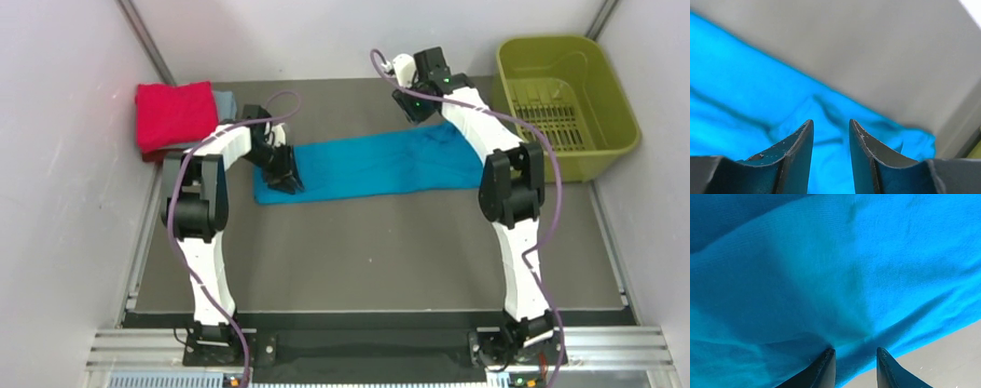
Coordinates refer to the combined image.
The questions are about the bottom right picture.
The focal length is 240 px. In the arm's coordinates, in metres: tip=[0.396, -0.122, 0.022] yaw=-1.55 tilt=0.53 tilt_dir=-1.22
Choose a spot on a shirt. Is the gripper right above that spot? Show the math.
Shirt: at (838, 268)
Where the gripper would land: (848, 345)
Offset right in the image ≈ -0.004 m
Offset up in the image ≈ 0.057 m
Image right, in the arm's axes = (cos(yaw), sin(yaw)) = (cos(-1.55), sin(-1.55)) = (0.021, -1.000)
Image up, in the arm's axes = (-sin(yaw), cos(yaw)) = (1.000, 0.021)
Move = offset right · image right + offset up · image up = -0.004 · (0.021, -1.000) + 0.057 · (1.000, 0.021) = (0.057, 0.005) m
Target = tip + move = (0.396, -0.122) + (0.057, 0.005) = (0.453, -0.117) m
Length of the move = √(0.057² + 0.005²) = 0.057 m
Lined up (within 0.02 m)? 0.057 ≥ 0.02, so no
